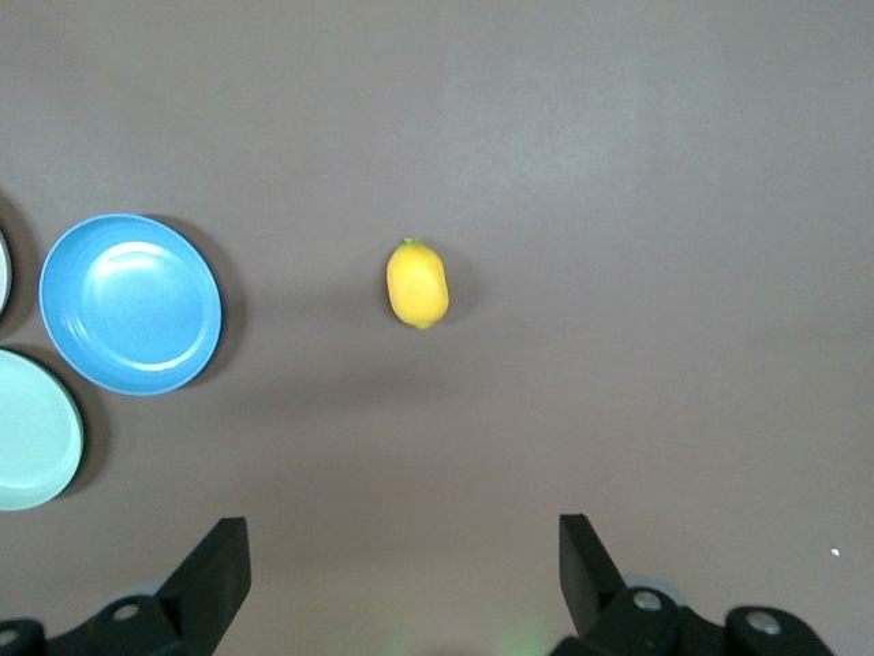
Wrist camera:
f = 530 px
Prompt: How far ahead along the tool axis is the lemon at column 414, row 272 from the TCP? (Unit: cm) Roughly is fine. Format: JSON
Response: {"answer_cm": 36}

